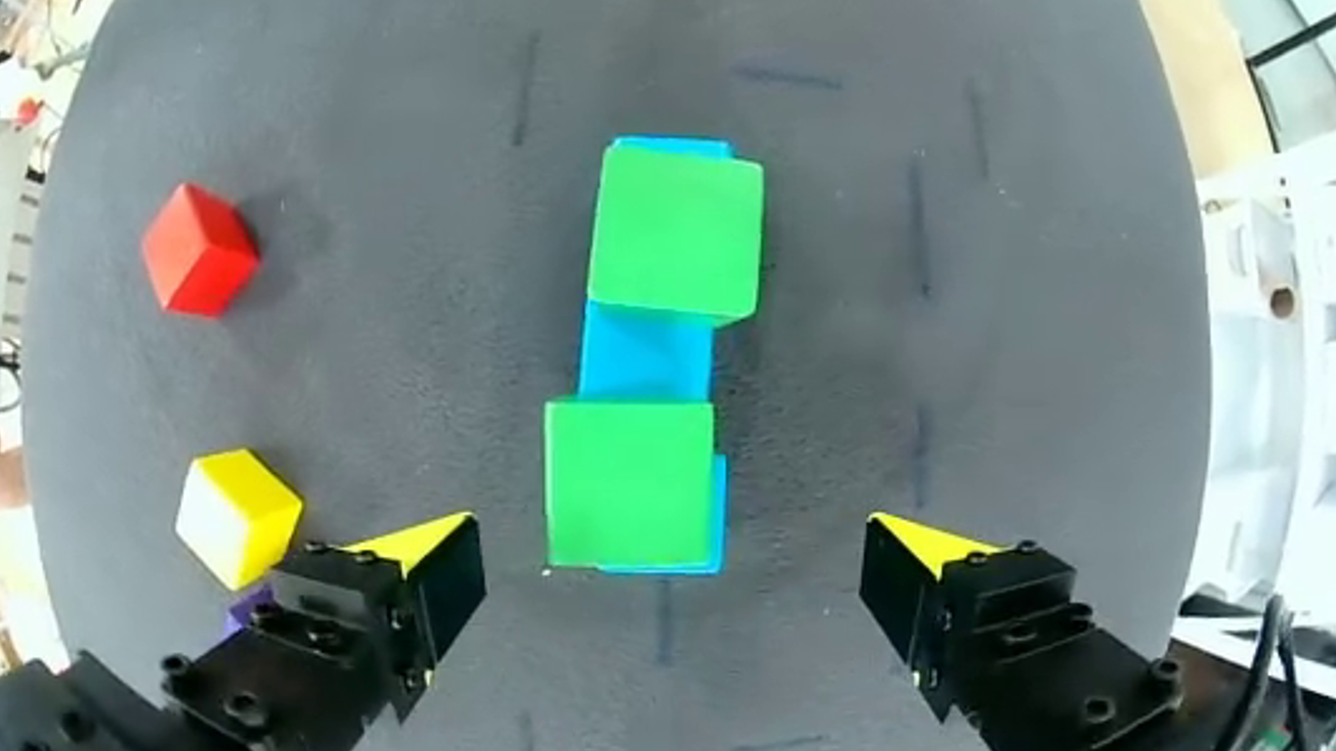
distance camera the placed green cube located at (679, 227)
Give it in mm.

94

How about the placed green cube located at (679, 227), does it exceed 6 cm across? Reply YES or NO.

NO

